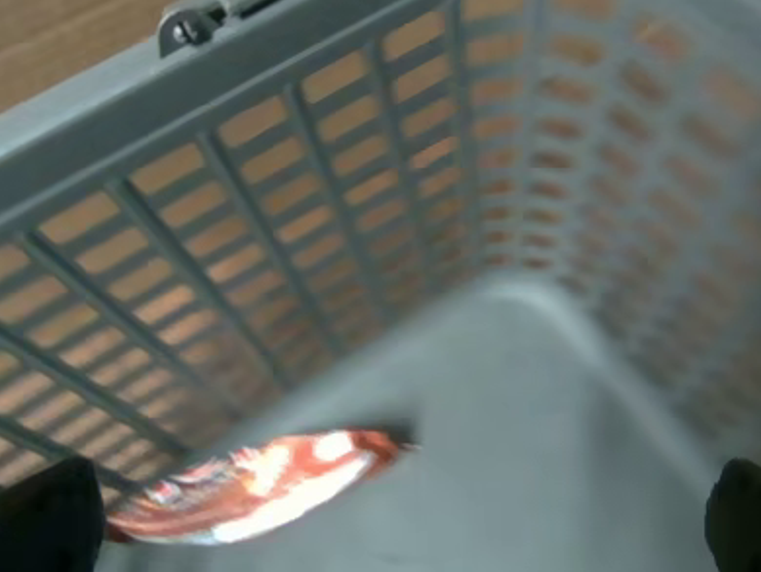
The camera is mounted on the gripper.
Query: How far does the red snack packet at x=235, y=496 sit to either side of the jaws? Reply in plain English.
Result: The side offset from the fingertips to the red snack packet at x=235, y=496 works out to 3.8in left.
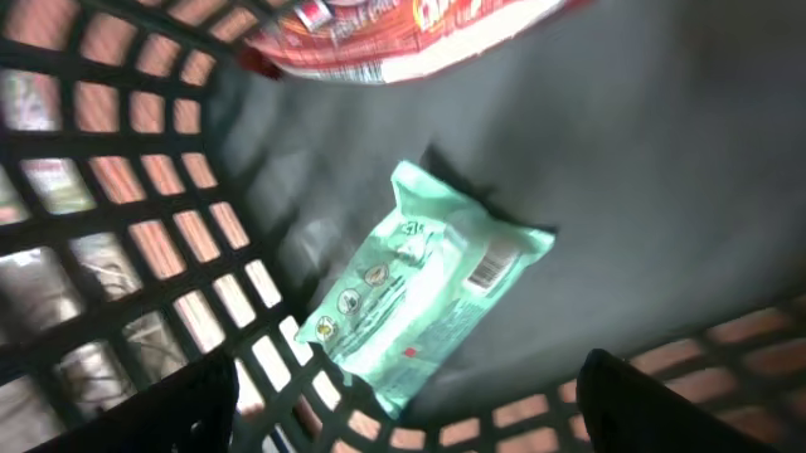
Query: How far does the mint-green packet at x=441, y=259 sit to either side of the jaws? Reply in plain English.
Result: The side offset from the fingertips to the mint-green packet at x=441, y=259 works out to 0.7in right.
